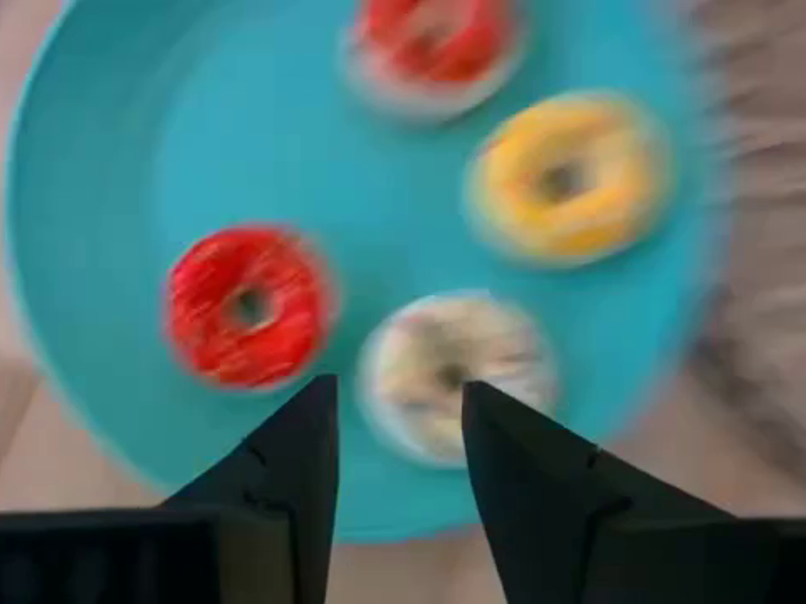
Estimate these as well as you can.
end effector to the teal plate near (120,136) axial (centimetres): 7.8
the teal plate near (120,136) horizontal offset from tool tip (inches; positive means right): -3.3
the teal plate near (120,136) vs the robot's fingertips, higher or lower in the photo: higher
